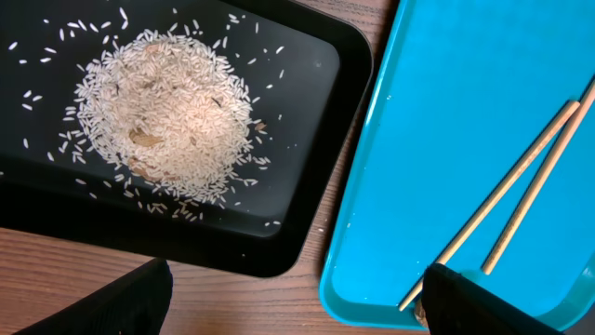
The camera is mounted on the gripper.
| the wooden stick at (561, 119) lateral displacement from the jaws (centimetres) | right: 21.8 |
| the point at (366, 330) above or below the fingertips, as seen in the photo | below |
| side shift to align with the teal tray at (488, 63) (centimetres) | right: 14.6 |
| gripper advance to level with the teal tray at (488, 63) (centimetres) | 17.2 |
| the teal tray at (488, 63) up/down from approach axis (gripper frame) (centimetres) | up: 4.3 |
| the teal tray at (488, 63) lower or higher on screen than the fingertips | higher |
